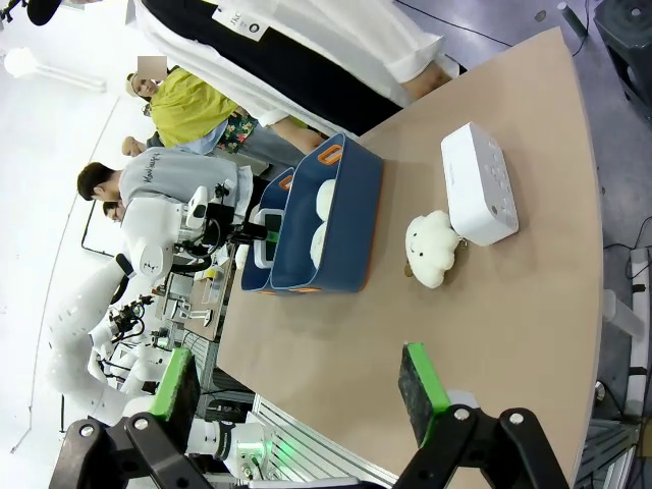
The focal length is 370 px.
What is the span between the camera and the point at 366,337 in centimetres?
56.3

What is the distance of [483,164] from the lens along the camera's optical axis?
0.370 meters

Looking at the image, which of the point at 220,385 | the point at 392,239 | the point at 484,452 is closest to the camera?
the point at 484,452

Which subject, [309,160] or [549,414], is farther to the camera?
[309,160]

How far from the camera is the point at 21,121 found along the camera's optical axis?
3838 mm

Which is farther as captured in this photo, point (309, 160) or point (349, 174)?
point (309, 160)

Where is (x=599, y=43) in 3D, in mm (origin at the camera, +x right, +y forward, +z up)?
(1152, 1072, 881)

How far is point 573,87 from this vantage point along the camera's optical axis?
13.42 inches

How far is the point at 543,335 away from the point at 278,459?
2.915 ft

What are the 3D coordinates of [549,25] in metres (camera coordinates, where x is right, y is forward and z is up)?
(1.073, 1.314, 1.089)

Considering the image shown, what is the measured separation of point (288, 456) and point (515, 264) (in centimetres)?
83.6

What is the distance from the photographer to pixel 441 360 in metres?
0.422

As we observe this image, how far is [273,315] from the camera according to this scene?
898mm

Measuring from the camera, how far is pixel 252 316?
1027 mm

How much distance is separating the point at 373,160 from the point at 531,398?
0.466m

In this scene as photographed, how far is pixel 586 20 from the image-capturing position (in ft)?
3.703

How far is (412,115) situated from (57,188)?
17.299 ft

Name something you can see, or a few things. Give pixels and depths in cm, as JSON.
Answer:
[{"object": "white box", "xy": [478, 183], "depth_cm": 35.5}]
